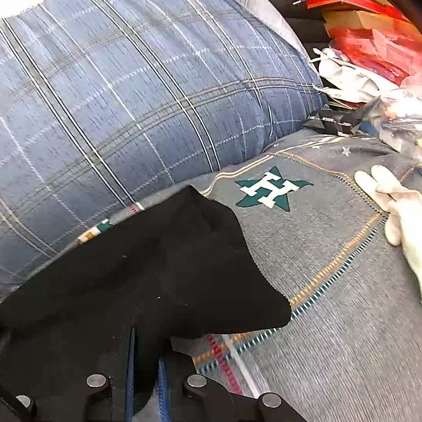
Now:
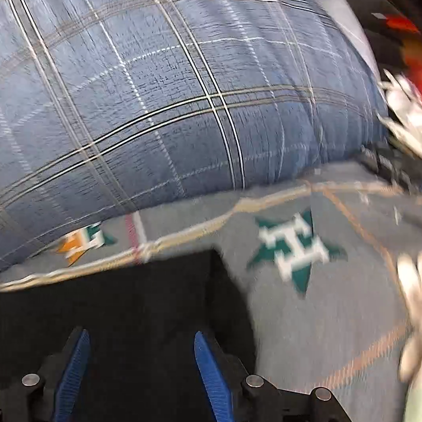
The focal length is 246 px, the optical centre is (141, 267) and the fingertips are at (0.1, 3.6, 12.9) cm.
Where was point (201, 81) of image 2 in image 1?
[170, 90]
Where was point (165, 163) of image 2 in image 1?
[155, 159]
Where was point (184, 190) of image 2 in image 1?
[173, 180]
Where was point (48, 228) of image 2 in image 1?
[62, 233]
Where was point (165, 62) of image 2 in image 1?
[141, 80]
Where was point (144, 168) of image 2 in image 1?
[139, 165]
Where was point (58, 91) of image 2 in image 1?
[60, 113]
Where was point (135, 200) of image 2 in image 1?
[135, 194]
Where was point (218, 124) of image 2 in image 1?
[190, 120]
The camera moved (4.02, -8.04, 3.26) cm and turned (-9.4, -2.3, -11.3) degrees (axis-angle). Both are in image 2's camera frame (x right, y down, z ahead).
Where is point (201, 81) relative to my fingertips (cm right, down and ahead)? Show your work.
Same point in image 1: (170, 90)
Lens distortion: too large to triangulate
Estimated depth ≈ 20.7 cm
Right of the camera ≈ 6.6 cm
Down from the camera ≈ -20.6 cm
Offset = (right, down, depth) - fingertips = (6.6, -20.6, 20.7) - (0.1, 3.6, 12.9) = (6.5, -24.2, 7.8) cm
Would closing now pinch that exact spot? no
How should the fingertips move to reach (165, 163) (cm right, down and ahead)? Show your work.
Same point in image 1: (155, 159)
Lens distortion: too large to triangulate
Estimated depth ≈ 27.3 cm
Right of the camera ≈ 2.8 cm
Down from the camera ≈ -12.4 cm
Offset = (right, down, depth) - fingertips = (2.8, -12.4, 27.3) - (0.1, 3.6, 12.9) = (2.7, -16.0, 14.4) cm
Would closing now pinch that exact spot? no
